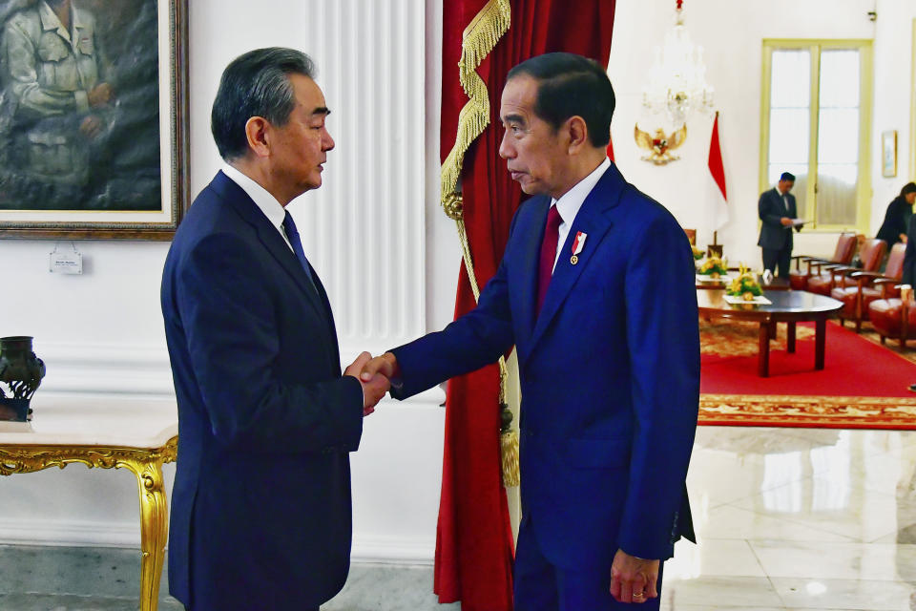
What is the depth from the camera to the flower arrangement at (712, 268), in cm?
1018.8
